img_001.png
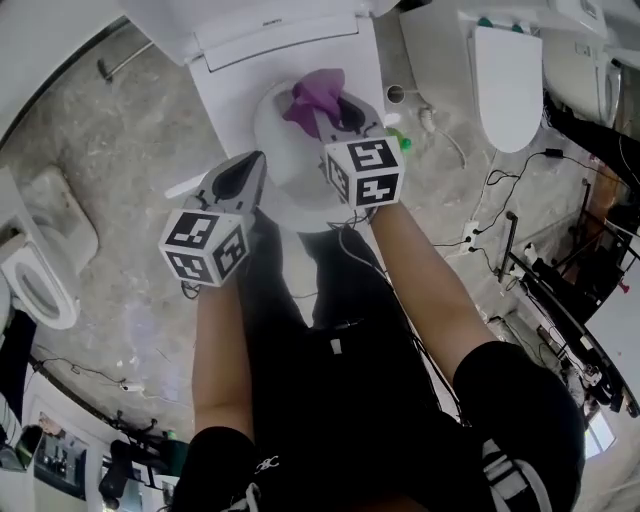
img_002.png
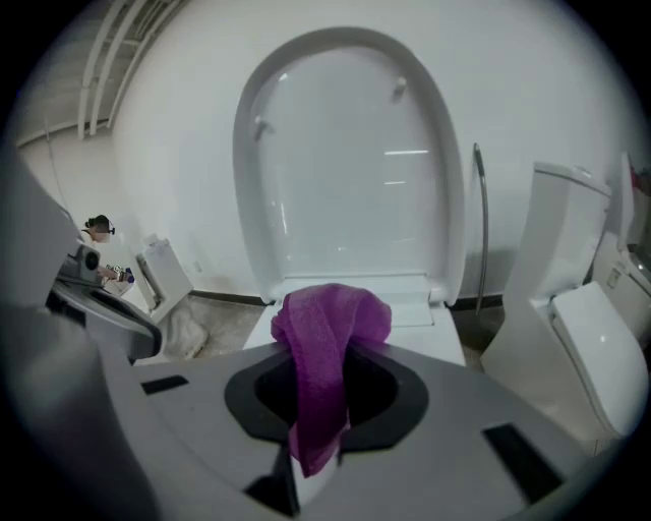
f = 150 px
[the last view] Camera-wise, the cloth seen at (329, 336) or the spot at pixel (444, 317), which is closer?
The cloth seen at (329, 336), it seems.
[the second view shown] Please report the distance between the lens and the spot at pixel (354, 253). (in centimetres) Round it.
It's 30 cm away.
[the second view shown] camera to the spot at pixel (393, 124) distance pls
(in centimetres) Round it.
It's roughly 19 cm from the lens.
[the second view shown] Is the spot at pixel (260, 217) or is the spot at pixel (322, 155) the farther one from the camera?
The farther one is the spot at pixel (260, 217).
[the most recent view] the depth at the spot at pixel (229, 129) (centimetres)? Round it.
Looks like 50 cm.
